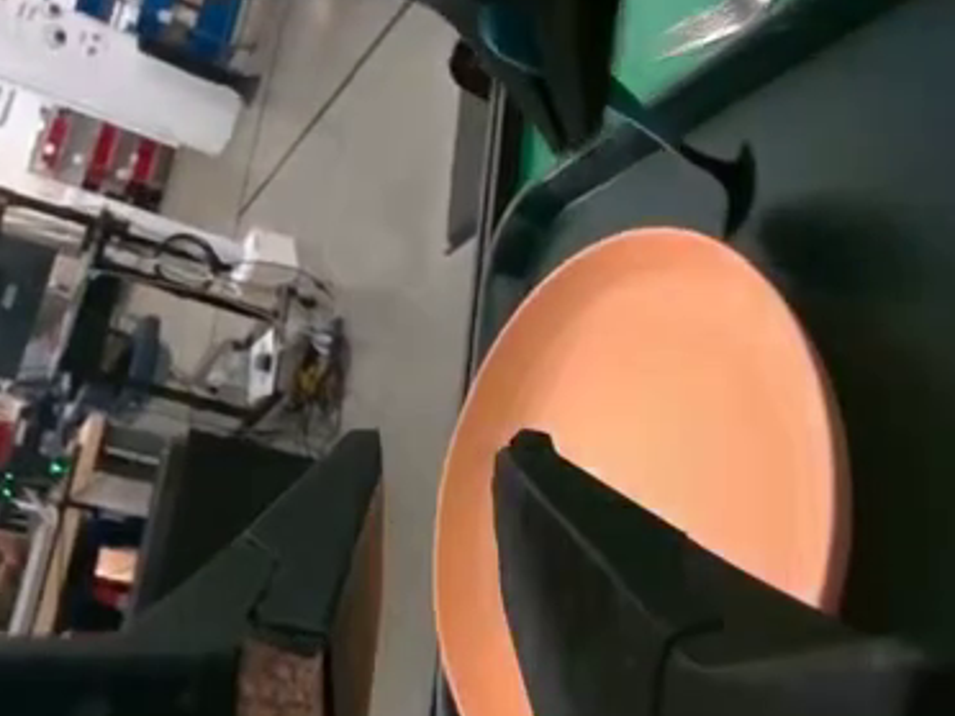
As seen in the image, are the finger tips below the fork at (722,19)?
Yes.
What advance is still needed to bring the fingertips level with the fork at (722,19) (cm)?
Something like 36.5 cm.
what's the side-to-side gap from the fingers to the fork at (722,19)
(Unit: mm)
I'd say 177 mm right.
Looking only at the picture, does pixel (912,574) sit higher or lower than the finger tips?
In the picture, pixel (912,574) appears lower than the finger tips.
